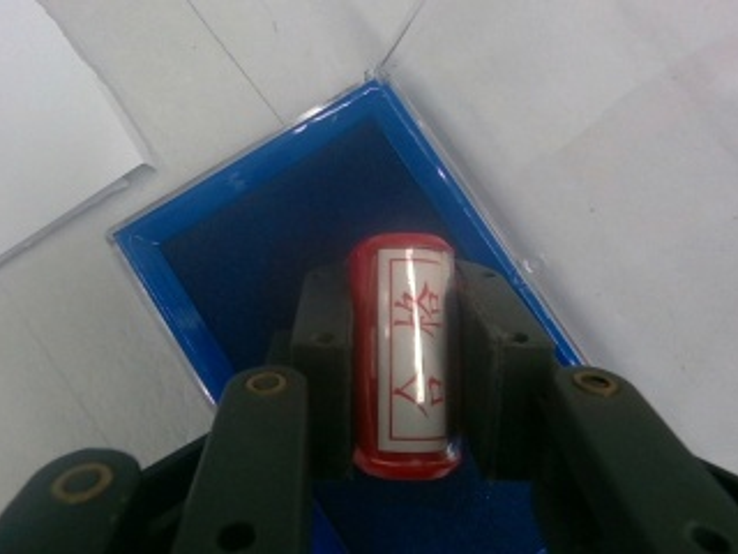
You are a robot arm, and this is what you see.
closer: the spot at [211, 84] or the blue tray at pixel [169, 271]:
blue tray at pixel [169, 271]
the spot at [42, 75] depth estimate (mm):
144
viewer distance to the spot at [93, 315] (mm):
136
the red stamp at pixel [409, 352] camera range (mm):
88
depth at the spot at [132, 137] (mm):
141
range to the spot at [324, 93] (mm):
152
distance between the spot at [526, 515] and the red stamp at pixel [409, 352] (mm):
66
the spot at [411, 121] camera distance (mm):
134
